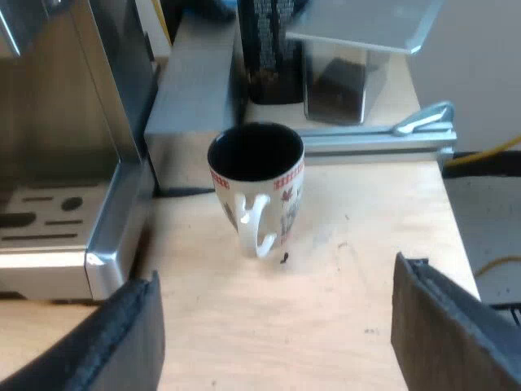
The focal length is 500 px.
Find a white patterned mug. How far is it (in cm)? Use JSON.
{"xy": [256, 183], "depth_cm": 39.5}
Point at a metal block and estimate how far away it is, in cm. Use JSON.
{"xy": [195, 98], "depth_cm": 52.8}
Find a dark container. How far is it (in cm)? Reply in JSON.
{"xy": [269, 49], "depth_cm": 59.0}
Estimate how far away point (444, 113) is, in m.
0.534
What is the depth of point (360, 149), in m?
0.540
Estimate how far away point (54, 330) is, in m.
0.426
